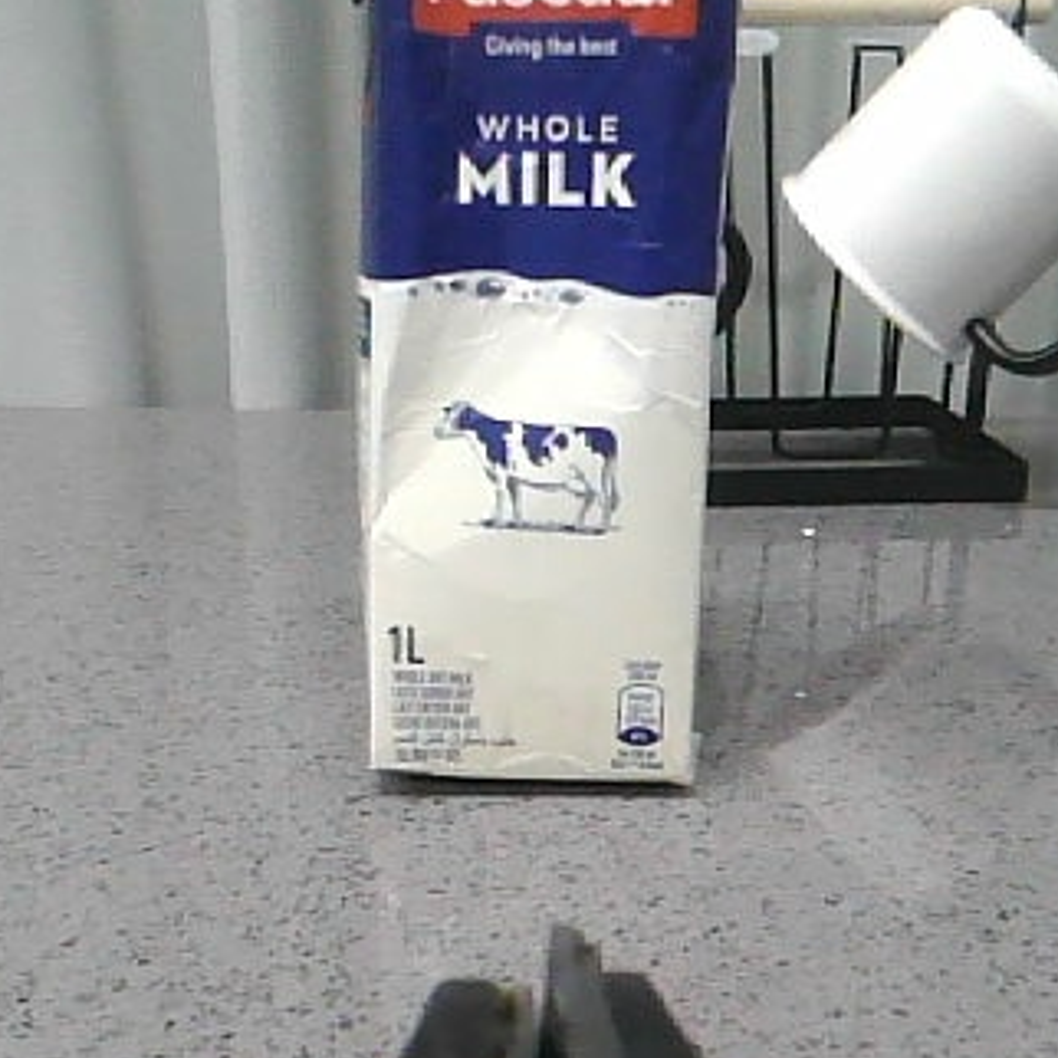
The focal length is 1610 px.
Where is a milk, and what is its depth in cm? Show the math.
Position in the image: (540, 389)
Edge pixels: (359, 388), (707, 391)
Span in pixels = sqrt((707 - 359)^2 + (391 - 388)^2) = 348 px
Real span ≈ 7.2 cm
Depth = focal length * real span / span in pixels = 1610 * 7.2 / 348 = 33.3 cm
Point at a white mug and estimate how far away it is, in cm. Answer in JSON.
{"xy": [961, 188], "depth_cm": 52.8}
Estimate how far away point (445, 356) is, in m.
0.331
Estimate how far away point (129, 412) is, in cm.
76.3
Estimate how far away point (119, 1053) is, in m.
0.276
